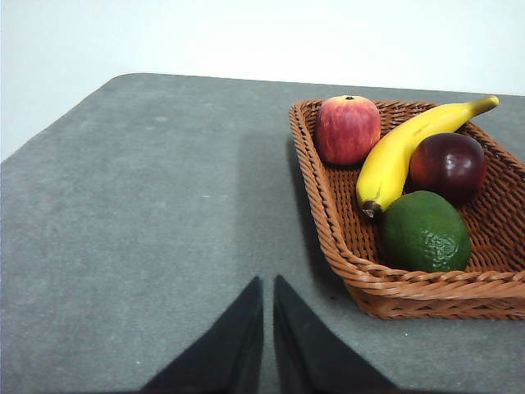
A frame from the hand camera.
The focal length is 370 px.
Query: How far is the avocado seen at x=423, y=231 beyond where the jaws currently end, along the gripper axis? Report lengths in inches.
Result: Approx. 4.7 in
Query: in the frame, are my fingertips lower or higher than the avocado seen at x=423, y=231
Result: Lower
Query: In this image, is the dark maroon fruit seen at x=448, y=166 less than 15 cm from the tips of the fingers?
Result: No
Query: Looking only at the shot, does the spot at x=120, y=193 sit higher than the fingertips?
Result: Yes
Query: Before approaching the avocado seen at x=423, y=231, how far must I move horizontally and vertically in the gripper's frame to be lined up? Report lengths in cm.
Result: 10.1 cm to the right; 3.7 cm down
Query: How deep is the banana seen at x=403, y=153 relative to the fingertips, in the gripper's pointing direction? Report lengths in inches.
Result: Approx. 9.5 in
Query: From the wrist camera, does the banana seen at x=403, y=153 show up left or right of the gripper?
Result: Right
